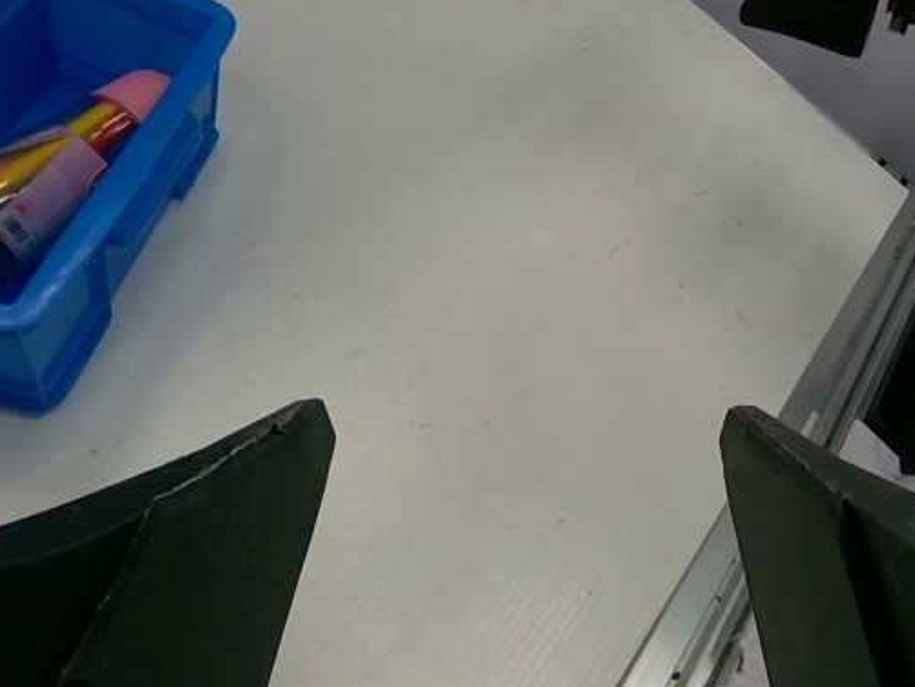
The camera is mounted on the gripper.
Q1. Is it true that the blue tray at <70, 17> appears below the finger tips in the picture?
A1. no

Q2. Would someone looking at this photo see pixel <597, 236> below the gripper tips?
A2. no

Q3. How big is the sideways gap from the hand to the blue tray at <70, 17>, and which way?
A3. left by 23.3 centimeters

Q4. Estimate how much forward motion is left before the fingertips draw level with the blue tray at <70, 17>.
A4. 26.1 centimeters

